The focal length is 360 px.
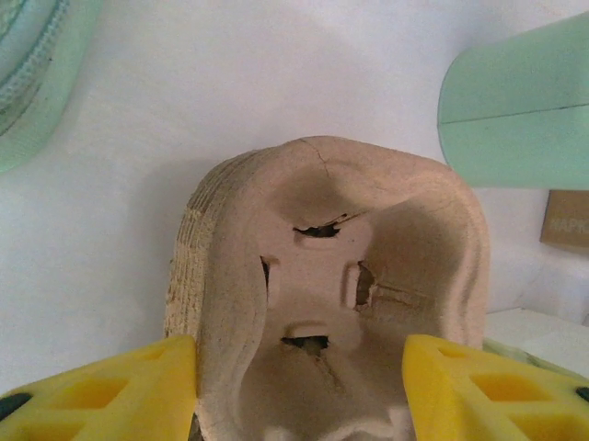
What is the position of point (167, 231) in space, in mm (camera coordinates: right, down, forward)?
(-58, 5, 164)

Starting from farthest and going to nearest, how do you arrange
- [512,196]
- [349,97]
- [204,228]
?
[512,196] → [349,97] → [204,228]

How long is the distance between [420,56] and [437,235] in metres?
0.15

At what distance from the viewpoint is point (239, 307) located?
0.310 ft

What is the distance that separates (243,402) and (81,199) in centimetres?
10.2

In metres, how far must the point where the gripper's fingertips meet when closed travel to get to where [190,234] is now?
0.05

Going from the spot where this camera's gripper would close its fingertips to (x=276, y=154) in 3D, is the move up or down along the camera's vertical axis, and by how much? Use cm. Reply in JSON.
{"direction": "up", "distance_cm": 5.3}

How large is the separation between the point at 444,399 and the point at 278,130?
5.83 inches

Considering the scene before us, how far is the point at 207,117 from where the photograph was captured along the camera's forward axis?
0.17 meters

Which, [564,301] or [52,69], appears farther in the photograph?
[564,301]

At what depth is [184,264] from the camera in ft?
0.36

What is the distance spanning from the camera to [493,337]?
0.26 metres

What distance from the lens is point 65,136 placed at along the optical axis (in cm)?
14.0

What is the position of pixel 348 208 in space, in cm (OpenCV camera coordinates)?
(1.8, -0.4, 12.5)

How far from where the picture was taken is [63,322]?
14.6 cm

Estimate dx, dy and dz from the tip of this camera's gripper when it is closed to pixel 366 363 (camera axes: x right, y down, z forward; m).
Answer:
(0.027, 0.023, 0.052)

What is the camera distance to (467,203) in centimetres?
12.5

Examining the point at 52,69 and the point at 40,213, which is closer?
the point at 52,69

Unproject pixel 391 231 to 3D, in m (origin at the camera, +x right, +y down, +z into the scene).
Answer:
(0.040, 0.005, 0.149)

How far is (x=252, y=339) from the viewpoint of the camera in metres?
0.10

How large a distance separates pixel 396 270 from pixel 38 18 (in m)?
0.14

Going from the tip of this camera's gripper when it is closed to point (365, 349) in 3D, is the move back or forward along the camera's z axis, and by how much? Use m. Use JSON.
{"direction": "forward", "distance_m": 0.059}

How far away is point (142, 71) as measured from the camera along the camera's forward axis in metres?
0.15

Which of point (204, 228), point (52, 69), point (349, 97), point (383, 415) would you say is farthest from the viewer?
point (349, 97)

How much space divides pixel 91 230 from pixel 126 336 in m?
0.05

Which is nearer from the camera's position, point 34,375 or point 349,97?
point 34,375

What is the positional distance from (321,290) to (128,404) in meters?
0.11
